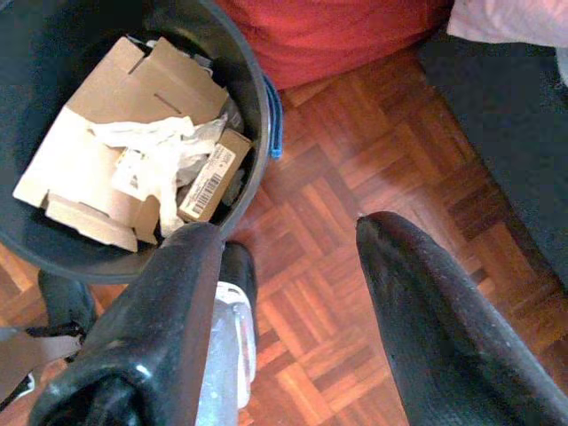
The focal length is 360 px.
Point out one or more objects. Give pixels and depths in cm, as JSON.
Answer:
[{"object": "barcoded box", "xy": [211, 174], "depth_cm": 44.4}]

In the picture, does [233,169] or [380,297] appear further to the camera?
[233,169]

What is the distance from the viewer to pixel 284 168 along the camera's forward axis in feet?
2.038

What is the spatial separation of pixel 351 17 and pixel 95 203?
0.378m

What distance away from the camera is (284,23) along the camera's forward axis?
0.397 meters

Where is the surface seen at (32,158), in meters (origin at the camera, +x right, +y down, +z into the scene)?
(-0.279, -0.055, 0.392)

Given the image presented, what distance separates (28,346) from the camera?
0.429 metres

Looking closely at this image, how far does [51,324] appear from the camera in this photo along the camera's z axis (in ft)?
1.934

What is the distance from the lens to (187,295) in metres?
0.065

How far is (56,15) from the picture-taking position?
1.155ft

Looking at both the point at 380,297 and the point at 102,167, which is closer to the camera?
the point at 380,297

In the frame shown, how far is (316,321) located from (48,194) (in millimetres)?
459

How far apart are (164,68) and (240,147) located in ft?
0.411

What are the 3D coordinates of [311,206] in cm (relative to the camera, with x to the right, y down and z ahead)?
(4.9, -0.2, 62.7)

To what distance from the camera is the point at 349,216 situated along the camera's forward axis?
63.1 centimetres

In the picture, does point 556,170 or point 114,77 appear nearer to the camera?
point 114,77

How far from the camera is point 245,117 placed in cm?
44.1

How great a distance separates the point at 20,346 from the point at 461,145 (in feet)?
2.355
